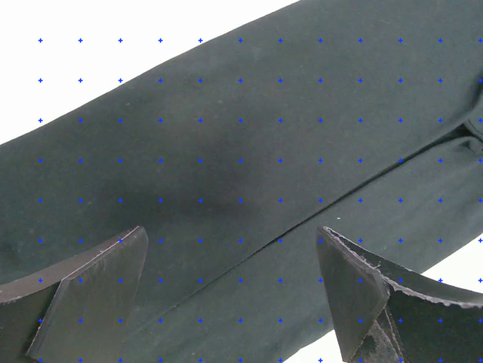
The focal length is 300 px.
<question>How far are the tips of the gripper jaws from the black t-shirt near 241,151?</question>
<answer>about 6.1 centimetres</answer>
